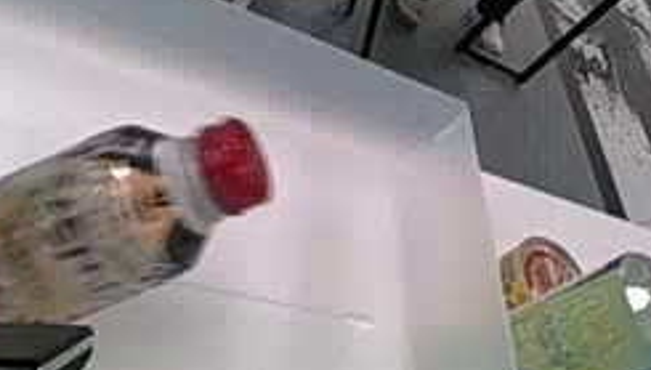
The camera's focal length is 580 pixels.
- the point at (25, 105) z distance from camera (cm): 32.7
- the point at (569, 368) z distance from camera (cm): 29.5
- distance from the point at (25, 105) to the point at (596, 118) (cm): 241.3
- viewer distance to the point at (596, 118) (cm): 233.9
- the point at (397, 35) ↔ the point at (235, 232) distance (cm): 172.7
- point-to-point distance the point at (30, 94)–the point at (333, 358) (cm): 22.8
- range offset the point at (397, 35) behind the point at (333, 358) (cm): 162.3
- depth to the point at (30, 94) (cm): 33.2
